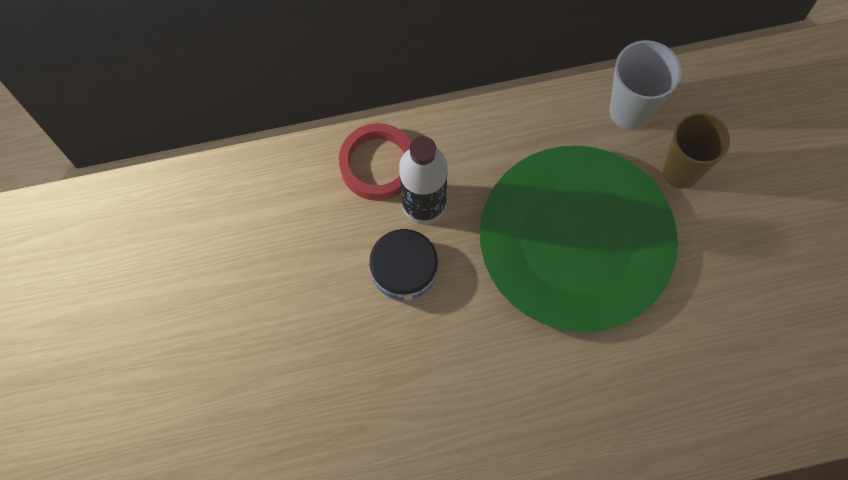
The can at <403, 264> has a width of 0.08 metres.
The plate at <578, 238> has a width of 0.25 metres.
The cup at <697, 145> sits 1.24 metres from the camera.
